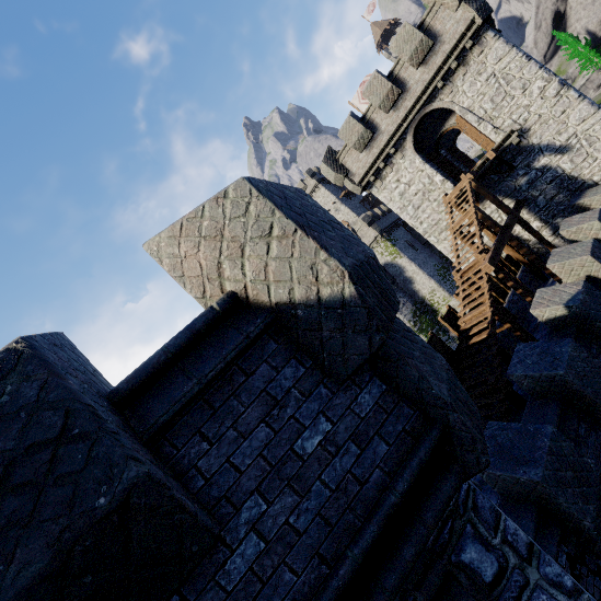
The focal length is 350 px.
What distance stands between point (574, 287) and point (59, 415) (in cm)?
1315

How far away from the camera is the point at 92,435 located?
6.94ft

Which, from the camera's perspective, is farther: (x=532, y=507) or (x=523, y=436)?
(x=523, y=436)

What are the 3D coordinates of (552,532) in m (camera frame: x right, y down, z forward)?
(4.65, 4.27, 6.50)

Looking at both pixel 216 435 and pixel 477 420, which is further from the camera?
pixel 477 420

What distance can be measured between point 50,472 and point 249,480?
1.25m

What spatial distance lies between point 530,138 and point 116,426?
72.1ft

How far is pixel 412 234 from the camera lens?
186 ft

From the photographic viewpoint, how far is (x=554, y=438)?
7.04 meters

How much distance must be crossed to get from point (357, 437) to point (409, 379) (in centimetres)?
66

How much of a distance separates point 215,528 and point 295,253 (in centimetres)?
200

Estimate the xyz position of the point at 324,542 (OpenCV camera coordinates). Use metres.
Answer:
(0.18, 1.75, 2.57)

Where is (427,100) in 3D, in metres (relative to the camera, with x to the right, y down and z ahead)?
(7.06, -11.14, 19.11)

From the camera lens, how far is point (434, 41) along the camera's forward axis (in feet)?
57.6

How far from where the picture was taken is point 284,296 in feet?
9.78

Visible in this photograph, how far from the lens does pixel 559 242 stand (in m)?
18.7

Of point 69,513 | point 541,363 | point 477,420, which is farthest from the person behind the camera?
point 541,363

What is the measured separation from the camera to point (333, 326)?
2881 millimetres

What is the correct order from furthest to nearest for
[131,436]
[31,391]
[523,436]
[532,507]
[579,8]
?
[579,8]
[523,436]
[532,507]
[131,436]
[31,391]

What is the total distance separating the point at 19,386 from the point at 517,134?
2177 cm

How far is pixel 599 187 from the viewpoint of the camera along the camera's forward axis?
52.6ft

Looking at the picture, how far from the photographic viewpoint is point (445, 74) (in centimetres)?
1818

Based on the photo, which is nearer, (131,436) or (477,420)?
(131,436)
